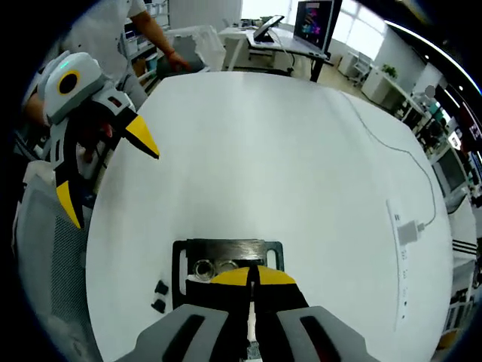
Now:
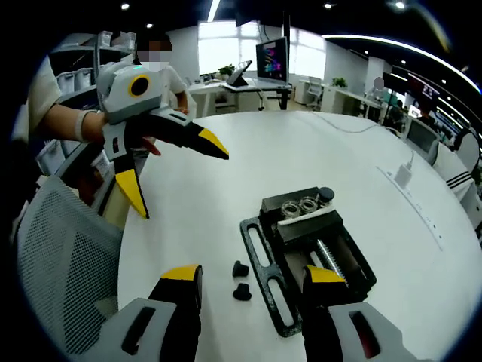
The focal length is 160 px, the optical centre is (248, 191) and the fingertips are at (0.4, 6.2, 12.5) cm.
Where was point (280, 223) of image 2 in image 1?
[189, 277]
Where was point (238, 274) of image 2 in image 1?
[159, 291]
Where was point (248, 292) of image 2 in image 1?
[163, 309]
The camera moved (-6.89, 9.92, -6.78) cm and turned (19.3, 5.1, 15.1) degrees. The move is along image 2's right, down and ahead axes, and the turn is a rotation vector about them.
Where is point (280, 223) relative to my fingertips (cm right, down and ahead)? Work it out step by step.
Same point in image 1: (189, 277)
Lens distortion: too large to triangulate
Depth by eye: about 15.4 cm
Right of the camera: about 3.2 cm
Down from the camera: about 3.2 cm
Offset = (right, down, depth) - fingertips = (3.2, 3.2, 15.4) - (0.4, 6.2, 12.5) = (2.8, -3.0, 2.9) cm
Between the fingers? no
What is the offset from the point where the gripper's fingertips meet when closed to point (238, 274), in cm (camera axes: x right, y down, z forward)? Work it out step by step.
Same point in image 1: (159, 291)
Lens distortion: too large to triangulate
Depth by eye: about 15.1 cm
Right of the camera: about -1.1 cm
Down from the camera: about 8.7 cm
Offset = (right, down, depth) - fingertips = (-1.1, 8.7, 15.1) - (0.4, 6.2, 12.5) = (-1.5, 2.5, 2.6) cm
Between the fingers? no
